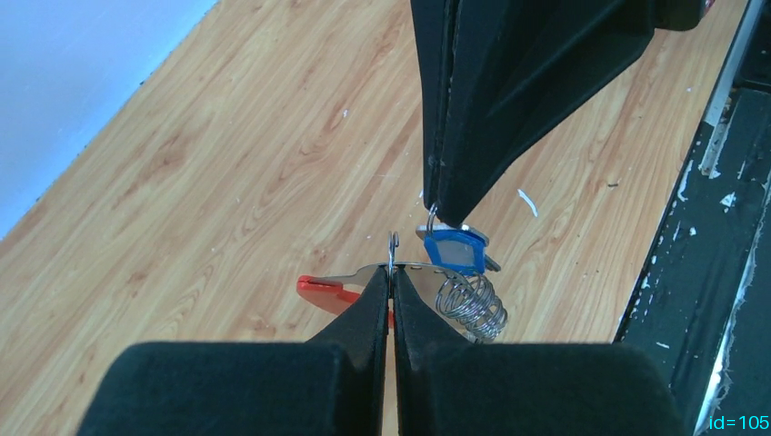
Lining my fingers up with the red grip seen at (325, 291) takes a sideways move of 2.8 cm left.
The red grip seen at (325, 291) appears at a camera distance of 16.9 cm.
